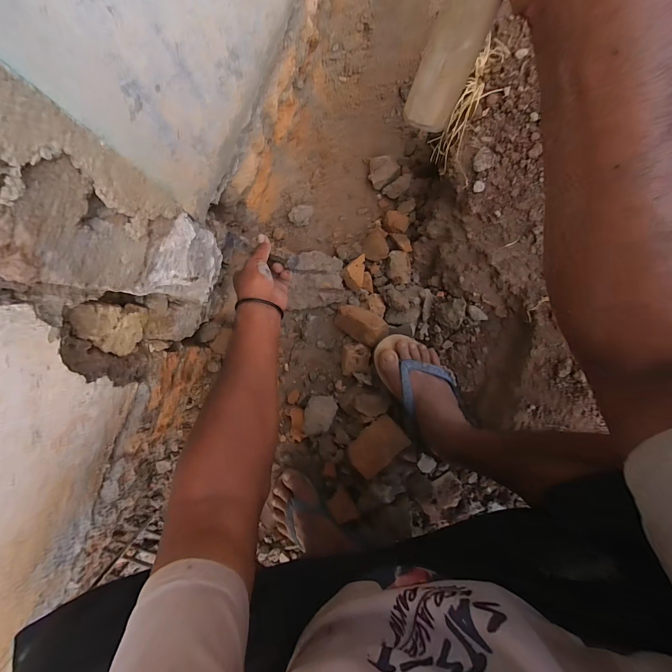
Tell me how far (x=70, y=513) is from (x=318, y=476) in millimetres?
408

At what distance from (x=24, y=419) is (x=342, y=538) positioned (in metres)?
0.55

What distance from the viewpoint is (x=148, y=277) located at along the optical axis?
0.31m

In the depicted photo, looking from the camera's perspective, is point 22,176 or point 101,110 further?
point 101,110

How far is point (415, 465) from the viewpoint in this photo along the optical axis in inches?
24.80

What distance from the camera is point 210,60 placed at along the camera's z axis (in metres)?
0.35

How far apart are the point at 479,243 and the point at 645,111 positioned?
419mm

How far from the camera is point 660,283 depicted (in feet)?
0.62

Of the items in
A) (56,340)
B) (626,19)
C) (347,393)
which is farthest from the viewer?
(347,393)

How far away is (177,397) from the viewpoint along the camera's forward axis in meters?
0.64

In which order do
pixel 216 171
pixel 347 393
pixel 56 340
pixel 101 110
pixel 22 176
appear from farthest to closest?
pixel 347 393 → pixel 216 171 → pixel 56 340 → pixel 101 110 → pixel 22 176

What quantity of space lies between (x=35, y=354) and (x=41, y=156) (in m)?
0.19

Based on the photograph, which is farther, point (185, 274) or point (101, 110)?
point (185, 274)

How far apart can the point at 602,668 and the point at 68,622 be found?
453 millimetres

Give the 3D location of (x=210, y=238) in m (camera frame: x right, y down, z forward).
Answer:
(-0.156, -0.123, 0.404)

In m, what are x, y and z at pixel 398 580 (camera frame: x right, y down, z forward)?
(0.061, 0.238, 0.326)

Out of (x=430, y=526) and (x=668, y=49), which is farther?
(x=430, y=526)

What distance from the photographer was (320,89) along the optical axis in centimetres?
69.5

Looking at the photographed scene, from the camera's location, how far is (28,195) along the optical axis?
175 mm

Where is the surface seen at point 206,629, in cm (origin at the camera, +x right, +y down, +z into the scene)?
(-8.6, 19.6, 22.4)

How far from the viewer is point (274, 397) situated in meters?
0.40

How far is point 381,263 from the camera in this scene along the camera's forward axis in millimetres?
688

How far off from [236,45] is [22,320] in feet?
1.25
